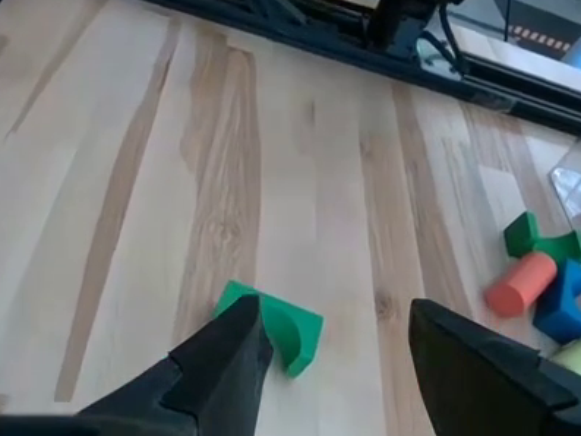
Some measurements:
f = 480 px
The lone green block located at <274, 329> lies at roughly 281mm from the camera.
The surface at <318, 6> lies at roughly 512mm from the camera.
The surface at <60, 366> lies at roughly 244mm from the camera.
The surface at <416, 231> lies at roughly 389mm from the camera.
The surface at <290, 315> lies at roughly 271mm from the camera.
The surface at <229, 300> lies at roughly 268mm from the camera.
Between the surface at <82, 332> and the surface at <277, 110>, the one closer to the camera is the surface at <82, 332>.
